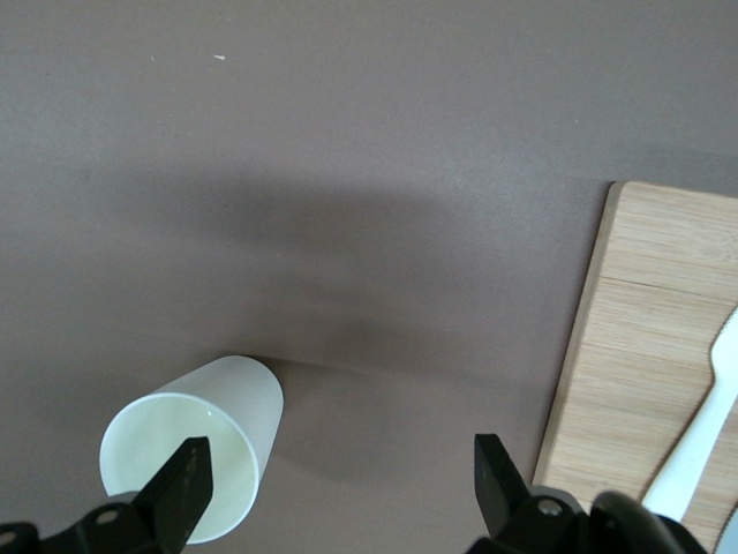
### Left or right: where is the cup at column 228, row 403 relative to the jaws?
left

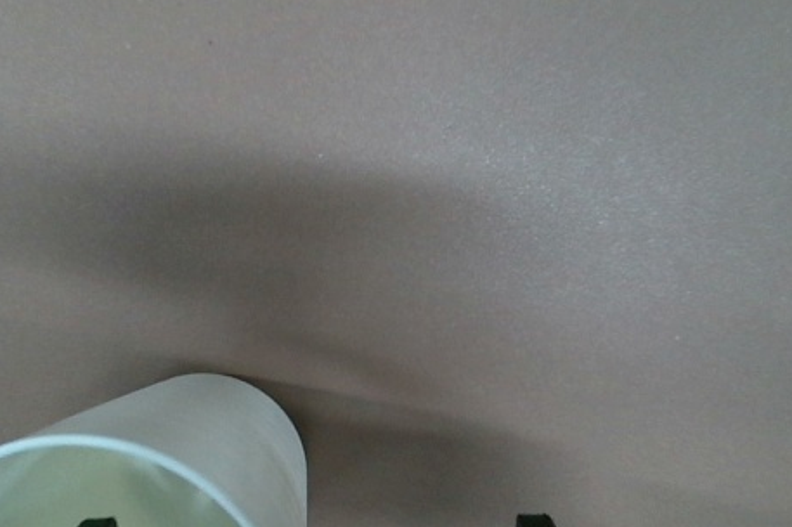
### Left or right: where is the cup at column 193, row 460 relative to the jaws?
left

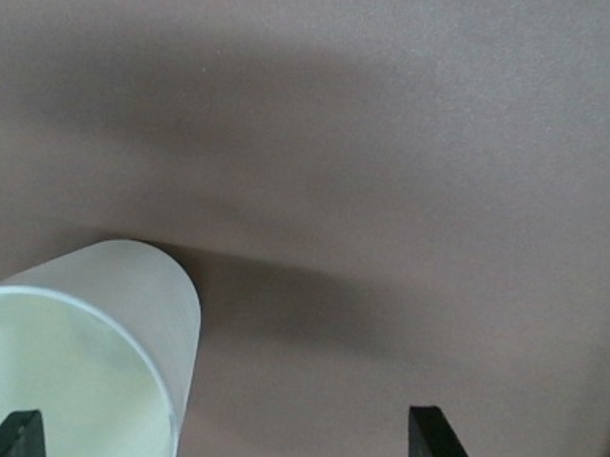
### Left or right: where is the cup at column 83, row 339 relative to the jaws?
left

